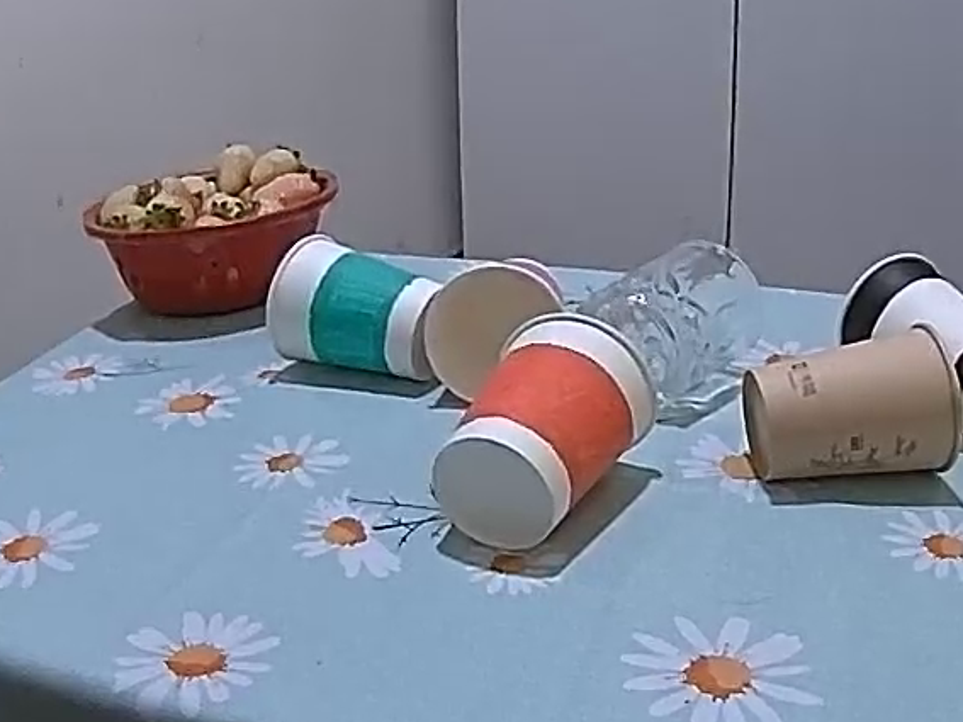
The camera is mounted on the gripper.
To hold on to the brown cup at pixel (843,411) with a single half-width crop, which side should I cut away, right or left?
left
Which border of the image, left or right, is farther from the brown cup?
left
